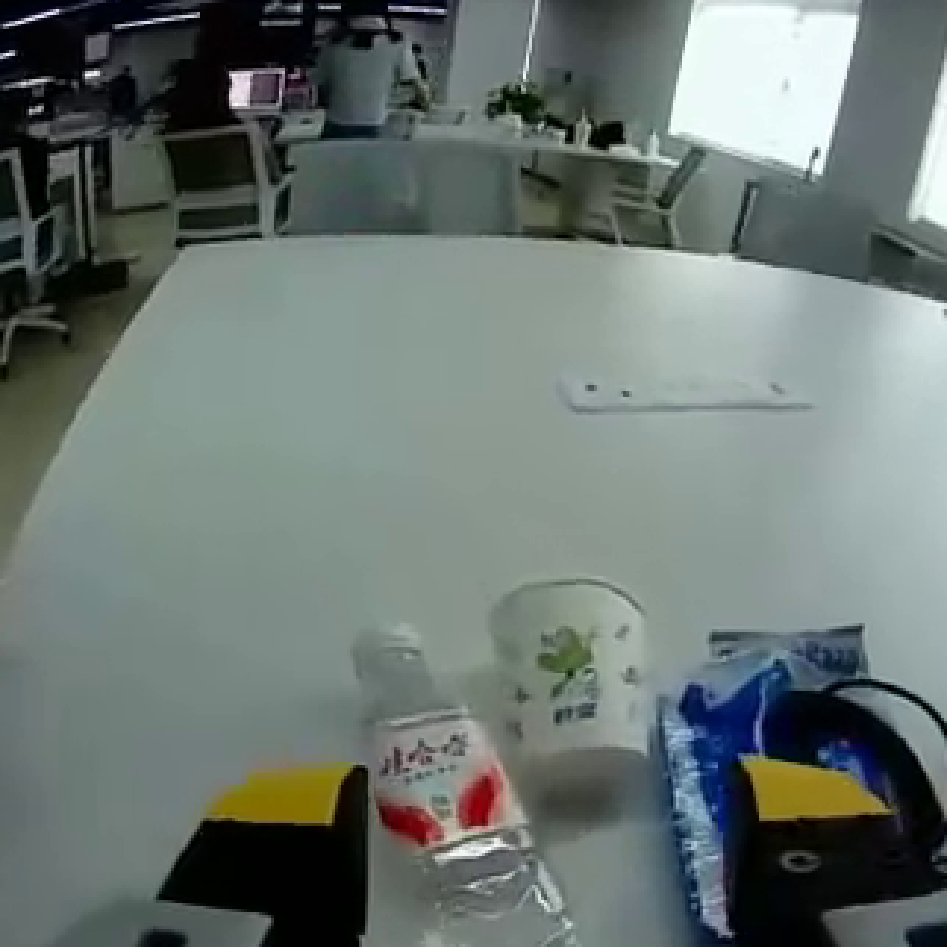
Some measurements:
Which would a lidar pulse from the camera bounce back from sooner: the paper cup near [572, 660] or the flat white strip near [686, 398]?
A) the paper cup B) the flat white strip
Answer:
A) the paper cup
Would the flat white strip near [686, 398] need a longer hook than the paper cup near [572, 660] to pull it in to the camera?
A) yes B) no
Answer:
A) yes
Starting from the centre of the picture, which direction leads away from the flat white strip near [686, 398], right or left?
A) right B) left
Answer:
B) left
